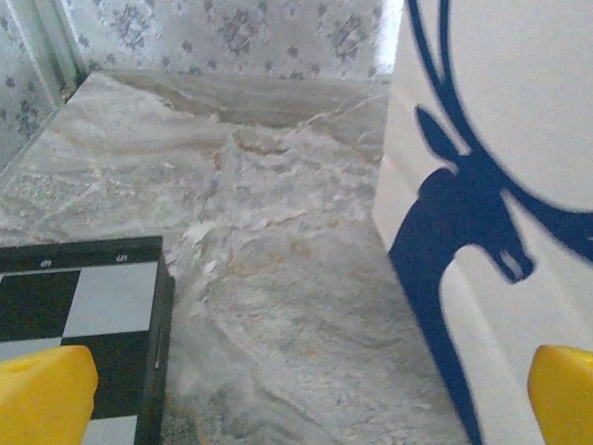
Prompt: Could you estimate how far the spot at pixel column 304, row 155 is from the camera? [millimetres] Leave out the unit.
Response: 367

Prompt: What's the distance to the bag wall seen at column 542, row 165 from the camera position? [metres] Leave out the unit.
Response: 0.143

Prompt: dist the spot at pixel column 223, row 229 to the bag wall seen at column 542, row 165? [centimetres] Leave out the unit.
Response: 21.5

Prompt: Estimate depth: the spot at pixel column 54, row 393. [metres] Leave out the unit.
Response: 0.082

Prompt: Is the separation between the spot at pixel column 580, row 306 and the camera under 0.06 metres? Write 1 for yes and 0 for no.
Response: 0

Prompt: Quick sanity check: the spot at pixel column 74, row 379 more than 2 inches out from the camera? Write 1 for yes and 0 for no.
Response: 1

